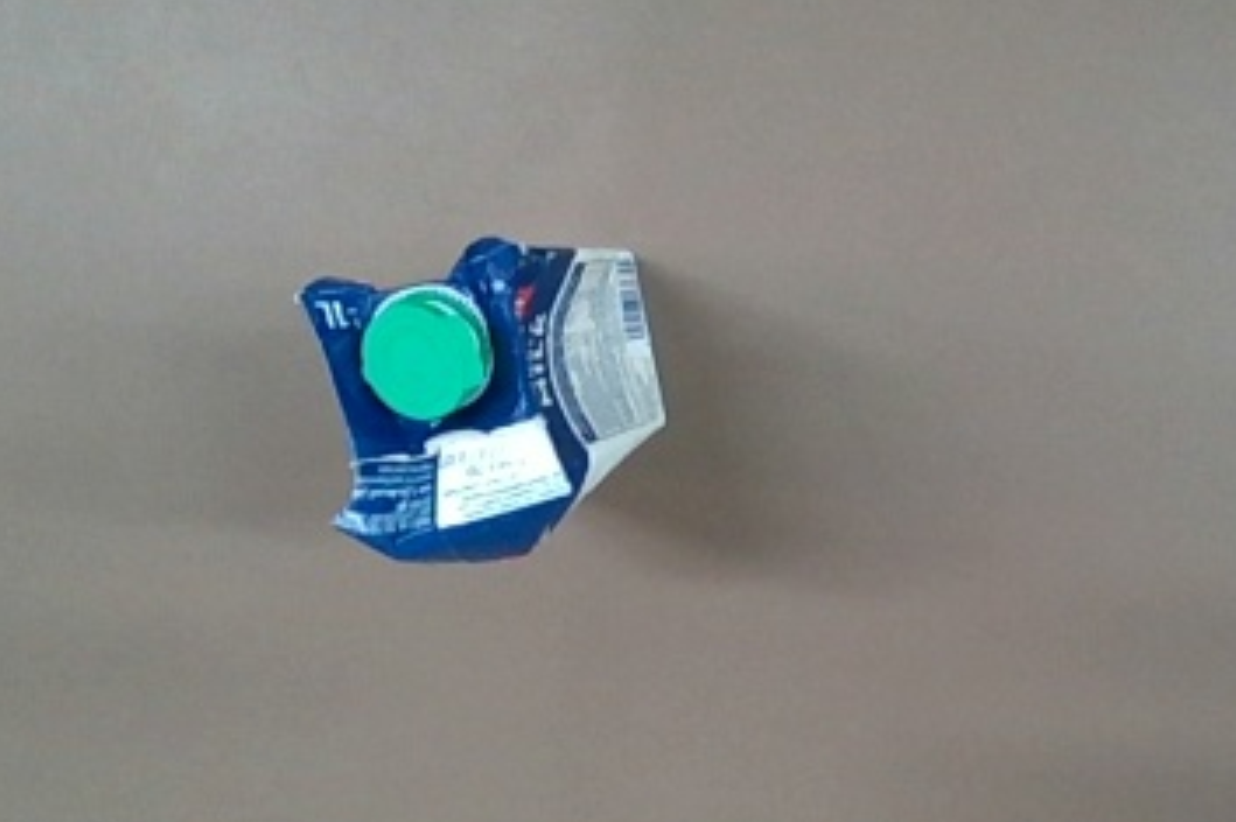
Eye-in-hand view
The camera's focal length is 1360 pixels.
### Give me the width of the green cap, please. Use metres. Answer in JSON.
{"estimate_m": 0.033}

